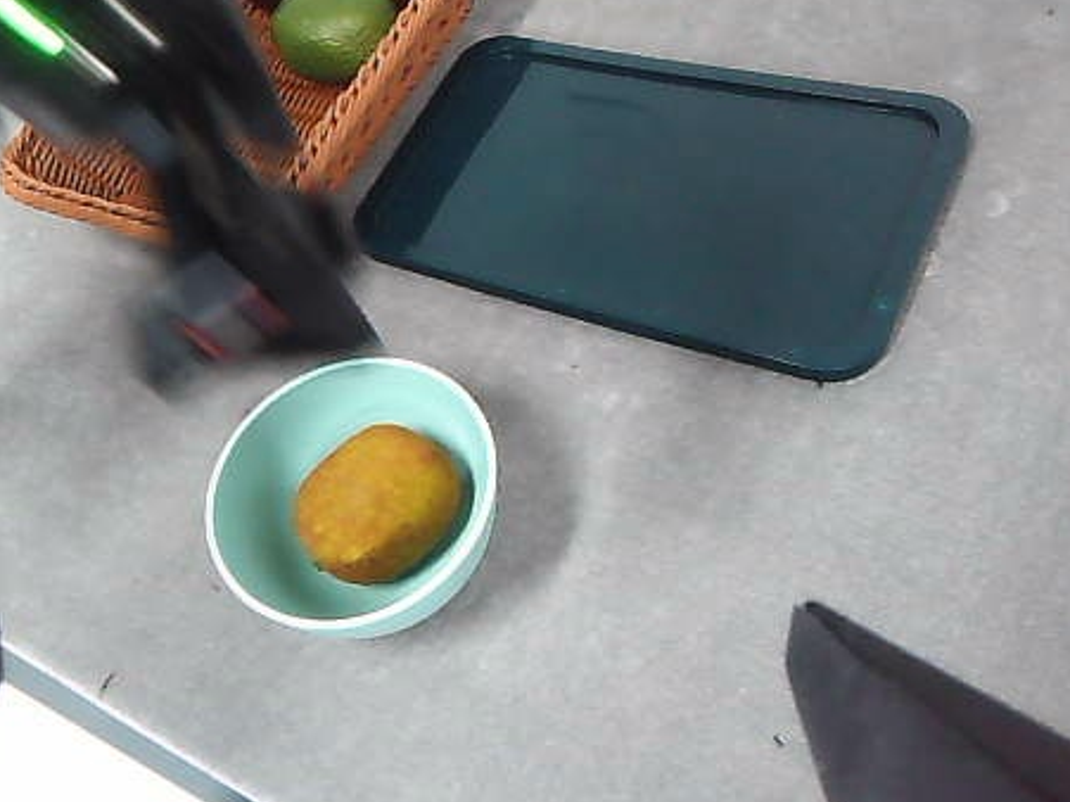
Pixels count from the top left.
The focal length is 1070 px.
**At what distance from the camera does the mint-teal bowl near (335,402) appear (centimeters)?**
46.5

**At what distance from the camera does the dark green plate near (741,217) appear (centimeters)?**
50.0

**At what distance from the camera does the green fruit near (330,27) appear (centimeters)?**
58.2

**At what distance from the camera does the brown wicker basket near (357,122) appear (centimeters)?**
55.1

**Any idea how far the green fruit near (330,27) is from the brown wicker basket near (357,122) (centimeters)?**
6.8

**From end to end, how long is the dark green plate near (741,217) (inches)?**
10.5

